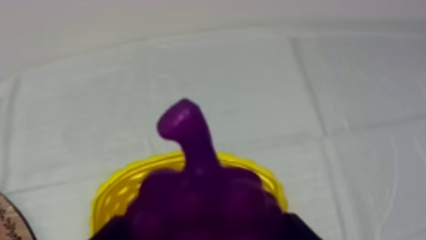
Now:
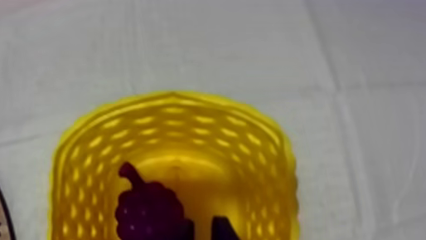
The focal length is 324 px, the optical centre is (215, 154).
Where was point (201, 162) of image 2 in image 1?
hidden
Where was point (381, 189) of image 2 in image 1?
[364, 218]
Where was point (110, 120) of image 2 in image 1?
[137, 174]
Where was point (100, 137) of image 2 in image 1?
[127, 187]
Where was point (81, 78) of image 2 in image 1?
[101, 131]
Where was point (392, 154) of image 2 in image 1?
[373, 186]
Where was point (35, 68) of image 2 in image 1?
[57, 120]
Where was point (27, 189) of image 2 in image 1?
[57, 229]
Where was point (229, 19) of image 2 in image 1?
[228, 75]
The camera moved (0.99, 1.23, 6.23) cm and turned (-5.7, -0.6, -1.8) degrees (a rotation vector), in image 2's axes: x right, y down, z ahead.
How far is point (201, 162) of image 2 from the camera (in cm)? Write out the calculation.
Match in image 1: hidden, so can't triangulate
Estimated depth ≈ 33.1 cm
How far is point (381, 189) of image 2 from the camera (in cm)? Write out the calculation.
Match in image 1: (364, 218)
Lens distortion: too large to triangulate
Estimated depth ≈ 33.9 cm
